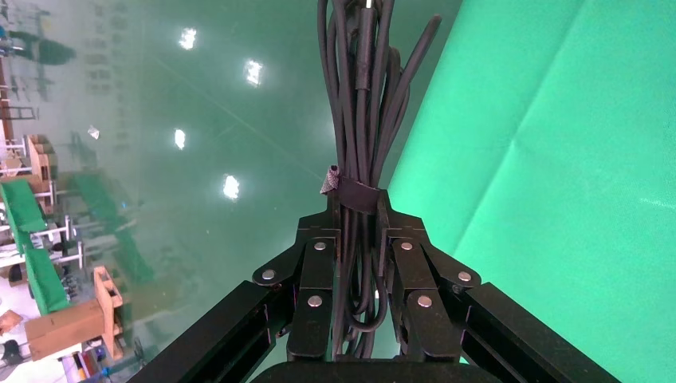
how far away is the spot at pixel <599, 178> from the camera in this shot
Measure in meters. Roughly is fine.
0.32 m.
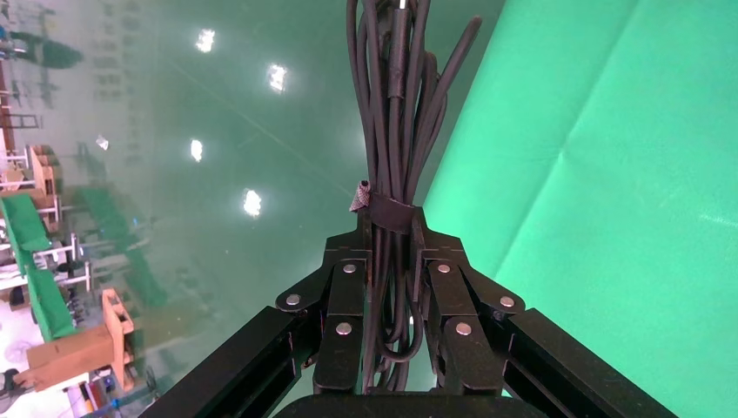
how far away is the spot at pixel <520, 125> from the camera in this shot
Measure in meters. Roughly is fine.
0.38 m.
